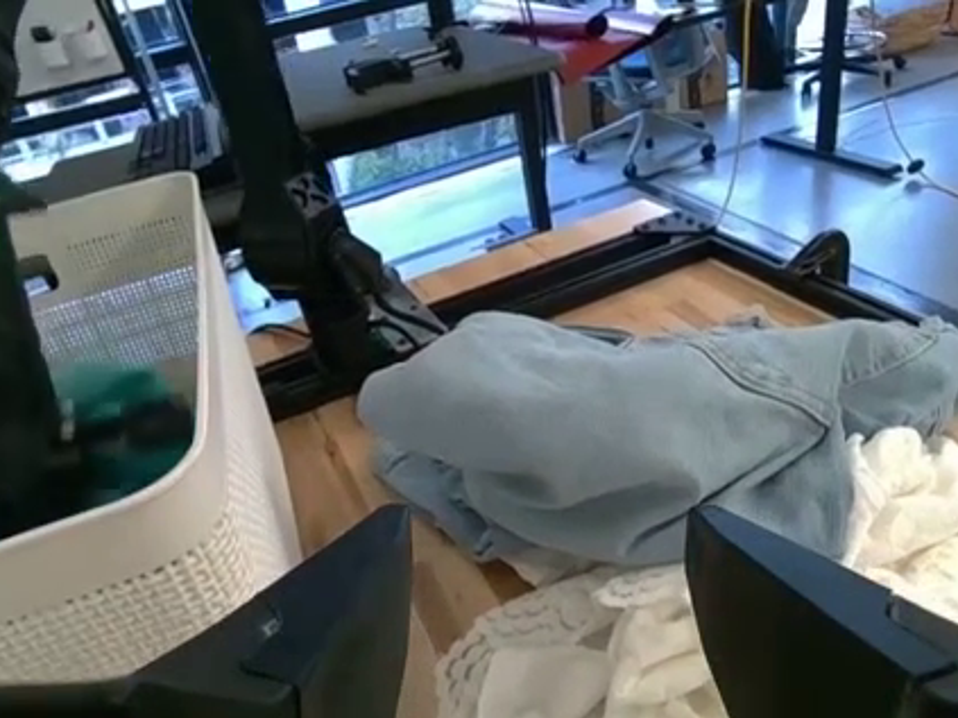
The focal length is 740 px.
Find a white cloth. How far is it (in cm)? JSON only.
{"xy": [576, 682], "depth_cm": 32.3}
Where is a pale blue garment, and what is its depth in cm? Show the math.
Pixel: (560, 438)
Opposite edges: (661, 563), (664, 339)
Apparent size = sqrt((664 - 661)^2 + (563 - 339)^2) = 224 px
Real size: about 10.3 cm
Distance = focal length * real size / apparent size = 740 * 10.3 / 224 = 34.0 cm
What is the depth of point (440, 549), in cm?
46.7
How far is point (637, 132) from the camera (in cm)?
341.8
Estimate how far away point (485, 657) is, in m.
0.377
